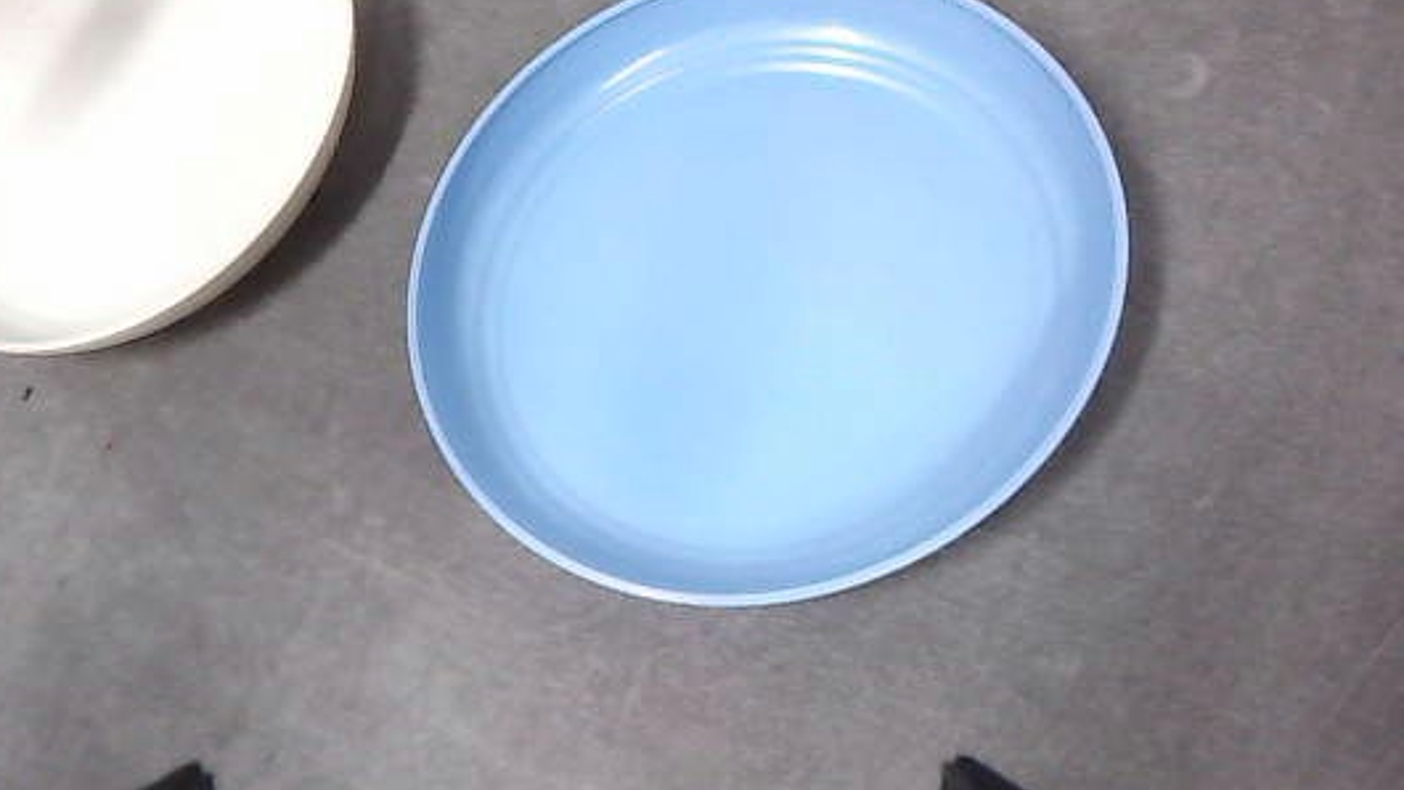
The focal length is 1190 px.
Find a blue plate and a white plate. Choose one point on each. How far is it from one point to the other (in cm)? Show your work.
Blue plate: pixel (772, 282), depth ≈ 35.8 cm
White plate: pixel (104, 107), depth ≈ 44.7 cm
Difference in the image plane ≈ 24.8 cm
Depth difference = 44.7 − 35.8 = 8.9 cm
Straight-line distance = √(difference in the image plane² + depth difference²) = √(24.8² + 8.9²) = 26.3 cm
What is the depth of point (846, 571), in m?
0.31
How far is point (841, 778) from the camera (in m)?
0.31
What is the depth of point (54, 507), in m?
0.40
